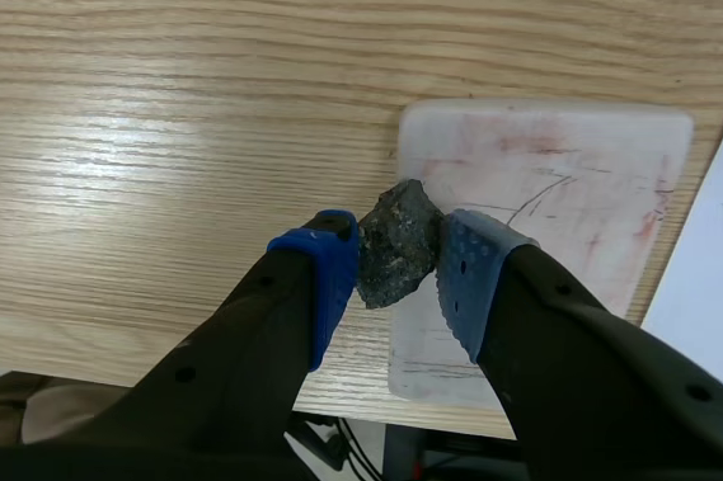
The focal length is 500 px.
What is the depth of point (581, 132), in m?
0.102
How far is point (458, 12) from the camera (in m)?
0.105
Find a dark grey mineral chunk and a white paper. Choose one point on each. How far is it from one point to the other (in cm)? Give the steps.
Dark grey mineral chunk: at (402, 229), depth ≈ 13.2 cm
White paper: at (695, 314), depth ≈ 13.6 cm
Gap across the image ≈ 8.5 cm
Depth gap = 13.6 - 13.2 = 0.4 cm
Total distance = √(gap across the image² + depth gap²) = √(8.5² + 0.4²) = 8.5 cm
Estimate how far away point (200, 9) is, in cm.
11.3
